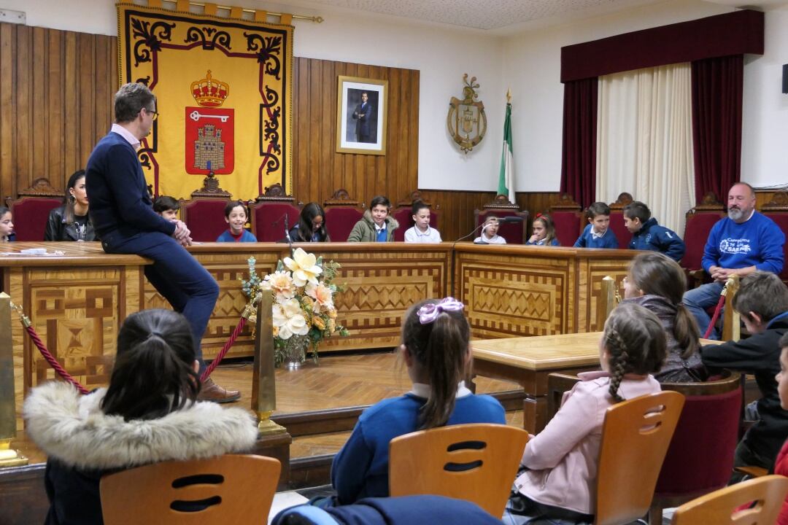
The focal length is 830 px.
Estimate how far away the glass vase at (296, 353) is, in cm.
516.4
